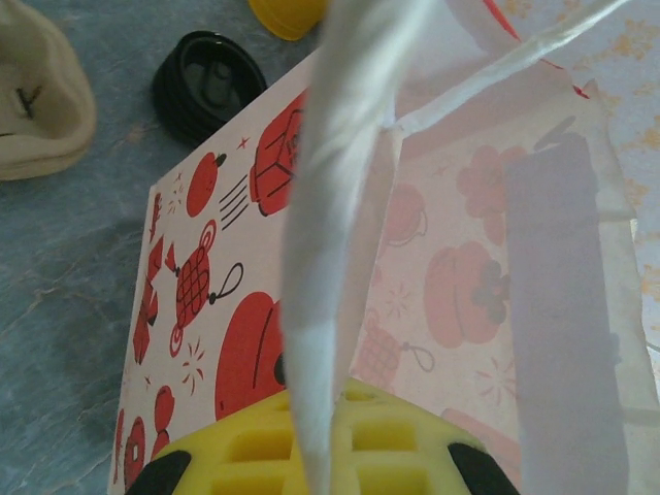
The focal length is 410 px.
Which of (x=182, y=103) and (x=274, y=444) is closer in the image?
(x=274, y=444)

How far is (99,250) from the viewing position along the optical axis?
315mm

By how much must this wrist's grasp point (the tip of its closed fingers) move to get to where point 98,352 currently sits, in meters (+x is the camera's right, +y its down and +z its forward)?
(-0.171, 0.043, 0.208)

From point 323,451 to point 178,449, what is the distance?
0.074 ft

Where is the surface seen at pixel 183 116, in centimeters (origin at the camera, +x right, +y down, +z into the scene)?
(-11.8, -11.0, 33.4)

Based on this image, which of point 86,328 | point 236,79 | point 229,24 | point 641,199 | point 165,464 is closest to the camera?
point 165,464

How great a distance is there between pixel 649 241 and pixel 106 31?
0.752 metres

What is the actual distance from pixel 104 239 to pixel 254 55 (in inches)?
10.81

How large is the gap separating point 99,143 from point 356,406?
34.0 cm

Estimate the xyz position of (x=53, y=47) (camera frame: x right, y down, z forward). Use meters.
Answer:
(-0.174, -0.129, 0.258)

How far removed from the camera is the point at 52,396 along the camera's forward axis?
0.910ft

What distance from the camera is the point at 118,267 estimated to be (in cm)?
32.2

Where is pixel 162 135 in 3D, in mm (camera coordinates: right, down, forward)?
(-149, -103, 369)

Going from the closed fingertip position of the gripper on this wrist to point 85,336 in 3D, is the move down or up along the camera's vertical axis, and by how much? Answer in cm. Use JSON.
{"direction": "down", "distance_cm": 3.1}

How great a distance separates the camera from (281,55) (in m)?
0.492

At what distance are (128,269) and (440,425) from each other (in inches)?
12.39

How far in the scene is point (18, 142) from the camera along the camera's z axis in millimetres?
235

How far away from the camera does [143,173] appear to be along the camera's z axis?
1.152 feet

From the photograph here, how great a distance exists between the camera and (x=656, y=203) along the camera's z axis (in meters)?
0.594

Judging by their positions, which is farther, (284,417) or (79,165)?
(79,165)

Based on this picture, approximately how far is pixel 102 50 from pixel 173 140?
9.3 centimetres

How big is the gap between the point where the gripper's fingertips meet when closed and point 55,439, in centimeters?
27.6

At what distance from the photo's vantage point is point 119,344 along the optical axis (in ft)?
1.023

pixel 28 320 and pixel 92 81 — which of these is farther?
pixel 92 81

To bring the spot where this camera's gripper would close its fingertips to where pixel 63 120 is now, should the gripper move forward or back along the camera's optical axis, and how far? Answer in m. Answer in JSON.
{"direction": "forward", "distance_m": 0.171}

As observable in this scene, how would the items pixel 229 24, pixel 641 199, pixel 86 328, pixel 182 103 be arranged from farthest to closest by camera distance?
pixel 641 199 > pixel 229 24 > pixel 182 103 > pixel 86 328

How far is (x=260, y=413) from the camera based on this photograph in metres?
0.074
